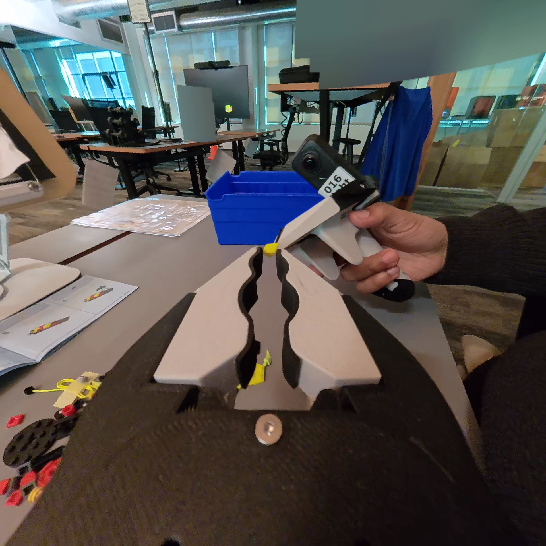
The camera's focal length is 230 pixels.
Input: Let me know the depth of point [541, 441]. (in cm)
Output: 14.0
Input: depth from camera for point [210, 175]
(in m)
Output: 3.164
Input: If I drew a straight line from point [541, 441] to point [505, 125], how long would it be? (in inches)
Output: 190.5
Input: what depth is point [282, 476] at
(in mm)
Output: 43
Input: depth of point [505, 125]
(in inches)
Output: 125.6
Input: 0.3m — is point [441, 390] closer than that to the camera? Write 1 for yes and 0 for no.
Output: 1
